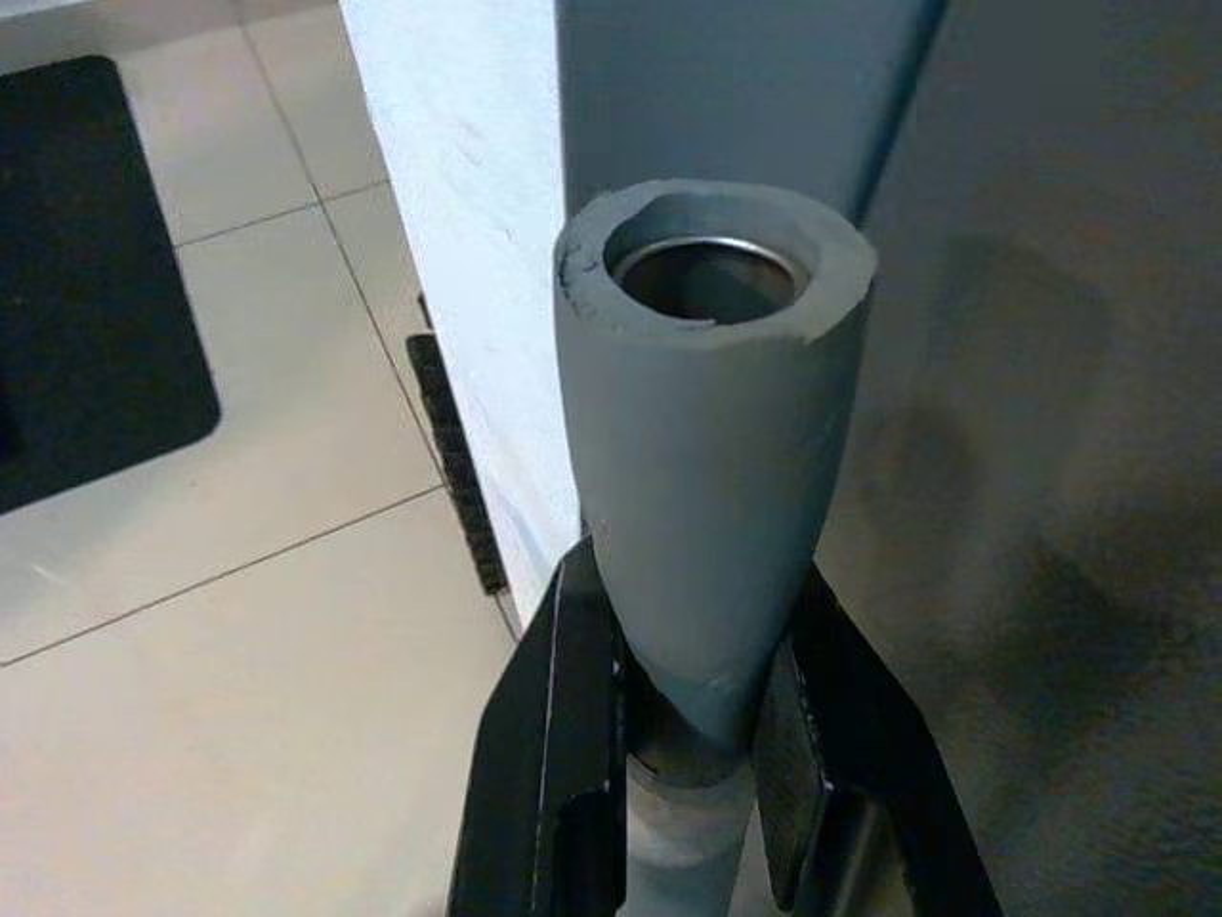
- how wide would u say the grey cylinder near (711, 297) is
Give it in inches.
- 0.9in
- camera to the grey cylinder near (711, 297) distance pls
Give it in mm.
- 68mm
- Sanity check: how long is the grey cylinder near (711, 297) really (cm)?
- 4.5cm
